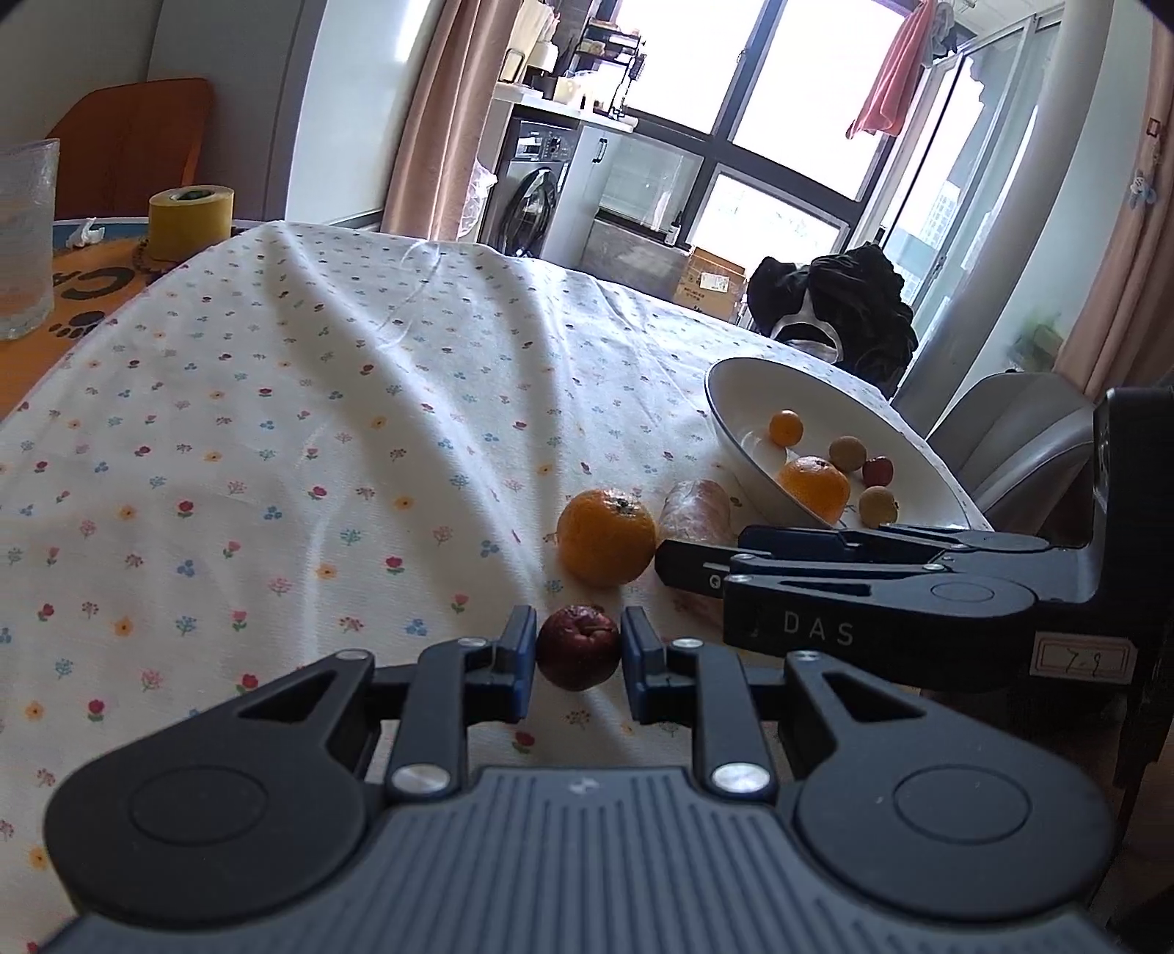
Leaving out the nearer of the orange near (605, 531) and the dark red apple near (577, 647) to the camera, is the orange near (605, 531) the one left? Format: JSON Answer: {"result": "yes"}
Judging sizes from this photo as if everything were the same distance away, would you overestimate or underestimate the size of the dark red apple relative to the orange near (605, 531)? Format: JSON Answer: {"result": "overestimate"}
